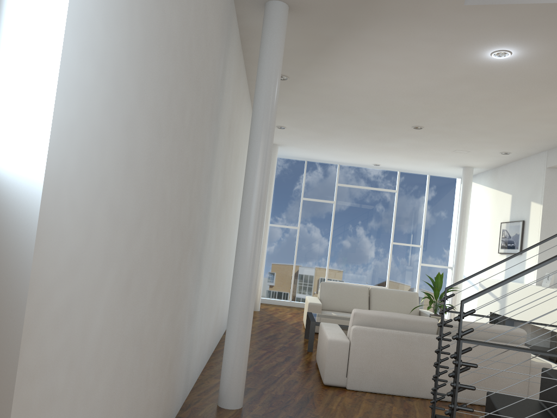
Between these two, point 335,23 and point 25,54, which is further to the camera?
point 335,23

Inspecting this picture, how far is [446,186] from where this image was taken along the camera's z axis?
802cm

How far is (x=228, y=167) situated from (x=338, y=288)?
304cm

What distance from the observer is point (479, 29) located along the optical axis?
2.94 m

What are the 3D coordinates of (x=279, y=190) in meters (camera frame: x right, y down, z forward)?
(0.01, -0.52, 7.98)

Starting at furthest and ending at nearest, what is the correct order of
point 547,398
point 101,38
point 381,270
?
point 381,270
point 547,398
point 101,38

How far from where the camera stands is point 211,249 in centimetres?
321

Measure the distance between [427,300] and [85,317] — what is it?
7480mm

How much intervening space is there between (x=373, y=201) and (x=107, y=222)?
280 inches

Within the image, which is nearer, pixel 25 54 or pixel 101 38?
pixel 25 54

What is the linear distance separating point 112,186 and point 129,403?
79cm

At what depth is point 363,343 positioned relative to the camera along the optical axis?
342 cm

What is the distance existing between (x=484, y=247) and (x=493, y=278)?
548mm

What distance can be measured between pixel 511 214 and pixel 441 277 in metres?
2.14

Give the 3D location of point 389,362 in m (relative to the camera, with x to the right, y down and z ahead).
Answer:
(0.79, 0.99, 3.41)

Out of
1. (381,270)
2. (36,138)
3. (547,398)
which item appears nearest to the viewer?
(36,138)

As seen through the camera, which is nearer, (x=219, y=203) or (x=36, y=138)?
(x=36, y=138)

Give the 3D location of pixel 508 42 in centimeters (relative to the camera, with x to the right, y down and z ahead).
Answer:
(146, -114, 306)

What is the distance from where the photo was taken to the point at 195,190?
235 centimetres

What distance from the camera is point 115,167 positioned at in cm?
120

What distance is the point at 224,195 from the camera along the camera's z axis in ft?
11.8

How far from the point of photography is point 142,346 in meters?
1.68

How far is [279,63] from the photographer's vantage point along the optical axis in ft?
9.44
